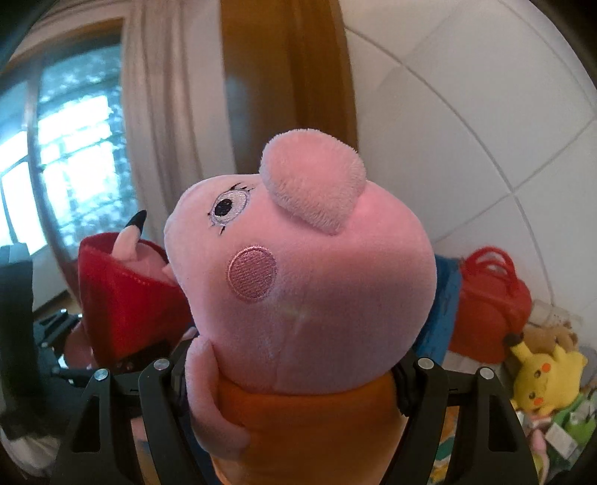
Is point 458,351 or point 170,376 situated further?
point 458,351

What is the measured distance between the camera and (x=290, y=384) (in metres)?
0.071

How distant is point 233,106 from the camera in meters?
0.646

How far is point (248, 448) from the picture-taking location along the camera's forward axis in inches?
2.45

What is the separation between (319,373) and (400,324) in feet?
0.105

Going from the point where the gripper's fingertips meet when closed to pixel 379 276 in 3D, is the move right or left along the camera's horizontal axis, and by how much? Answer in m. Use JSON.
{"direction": "right", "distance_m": 0.024}

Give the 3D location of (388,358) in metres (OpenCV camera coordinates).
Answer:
(0.033, 0.037, 0.071)

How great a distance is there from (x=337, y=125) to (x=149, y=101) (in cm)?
95.8

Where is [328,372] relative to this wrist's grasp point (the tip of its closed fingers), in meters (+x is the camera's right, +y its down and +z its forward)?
(0.010, 0.003, -0.059)

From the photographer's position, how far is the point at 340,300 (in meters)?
0.066

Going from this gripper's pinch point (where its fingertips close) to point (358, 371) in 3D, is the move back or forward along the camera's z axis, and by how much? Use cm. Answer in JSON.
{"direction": "back", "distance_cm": 5.9}

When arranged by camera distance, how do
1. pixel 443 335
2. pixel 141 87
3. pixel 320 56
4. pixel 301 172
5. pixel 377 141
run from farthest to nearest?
pixel 141 87 > pixel 377 141 > pixel 320 56 > pixel 443 335 > pixel 301 172

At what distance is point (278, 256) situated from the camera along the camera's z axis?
68mm

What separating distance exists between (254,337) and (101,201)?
1503 mm

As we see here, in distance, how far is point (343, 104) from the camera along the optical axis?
18.88 inches

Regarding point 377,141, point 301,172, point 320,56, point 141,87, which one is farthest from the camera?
point 141,87

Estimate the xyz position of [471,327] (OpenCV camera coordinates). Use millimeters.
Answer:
(432, 180, 421)

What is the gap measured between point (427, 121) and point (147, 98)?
3.871 ft

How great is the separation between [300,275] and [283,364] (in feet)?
0.102

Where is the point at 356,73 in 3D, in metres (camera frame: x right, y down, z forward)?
(0.177, -0.514, 0.490)

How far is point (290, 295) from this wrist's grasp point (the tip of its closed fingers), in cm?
6.7

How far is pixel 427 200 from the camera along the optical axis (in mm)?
541

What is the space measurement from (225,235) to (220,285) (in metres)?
0.016

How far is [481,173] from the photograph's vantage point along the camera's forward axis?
406mm

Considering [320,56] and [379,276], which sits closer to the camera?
[379,276]

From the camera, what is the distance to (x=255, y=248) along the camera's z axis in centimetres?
6.9
